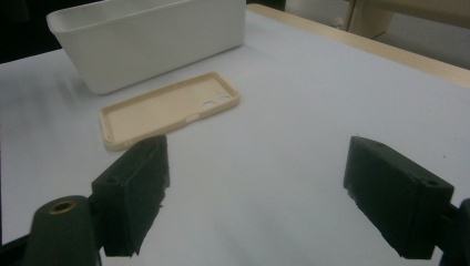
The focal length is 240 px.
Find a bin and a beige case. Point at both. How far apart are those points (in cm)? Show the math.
Bin: pixel (150, 38), depth ≈ 32.6 cm
Beige case: pixel (166, 109), depth ≈ 30.7 cm
Difference in the image plane ≈ 10.3 cm
Depth difference = 32.6 - 30.7 = 1.9 cm
Distance = sqrt(difference in the image plane^2 + depth difference^2) = sqrt(10.3^2 + 1.9^2) = 10.5 cm
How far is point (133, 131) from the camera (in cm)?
28.0
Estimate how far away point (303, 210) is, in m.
0.199
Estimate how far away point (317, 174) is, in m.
0.224
